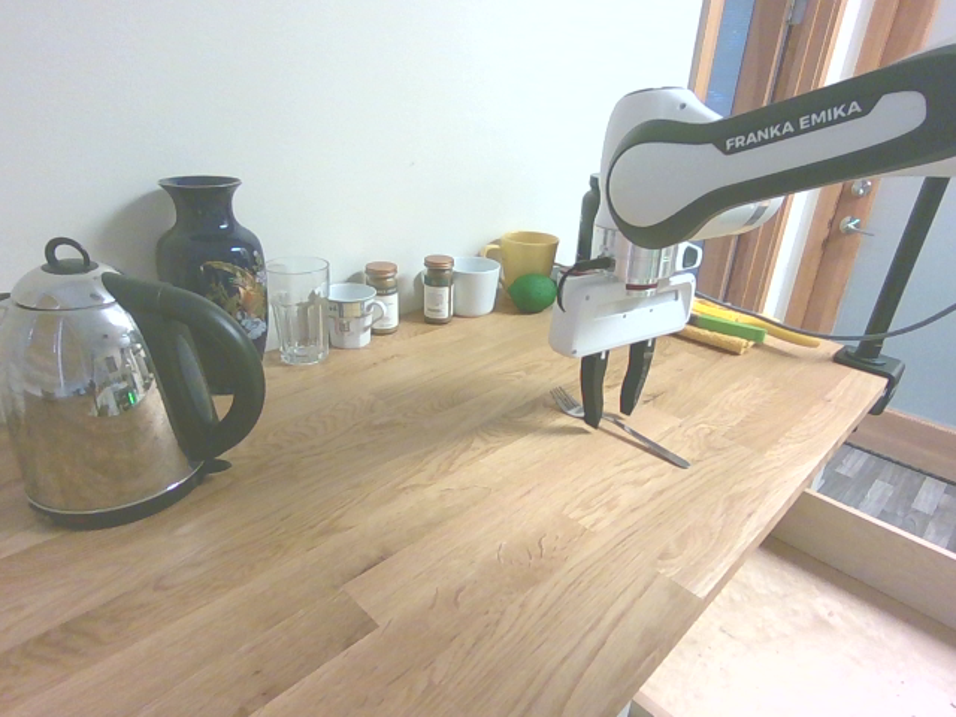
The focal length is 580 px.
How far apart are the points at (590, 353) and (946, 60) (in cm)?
36.3
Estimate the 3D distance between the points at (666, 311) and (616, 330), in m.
0.084
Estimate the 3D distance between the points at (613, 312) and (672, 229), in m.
0.163
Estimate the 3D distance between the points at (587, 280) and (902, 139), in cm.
27.8
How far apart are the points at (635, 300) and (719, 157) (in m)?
0.227
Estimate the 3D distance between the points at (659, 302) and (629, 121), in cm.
19.8
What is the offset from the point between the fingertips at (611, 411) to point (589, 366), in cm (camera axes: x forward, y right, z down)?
-5.6, -3.7, -5.4
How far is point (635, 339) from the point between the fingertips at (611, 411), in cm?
8.9
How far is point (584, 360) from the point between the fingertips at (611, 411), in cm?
9.1
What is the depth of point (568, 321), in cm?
57.9
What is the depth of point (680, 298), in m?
0.669
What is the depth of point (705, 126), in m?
0.420
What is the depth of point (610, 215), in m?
0.584
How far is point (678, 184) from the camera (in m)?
0.433
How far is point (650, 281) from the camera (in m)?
0.608
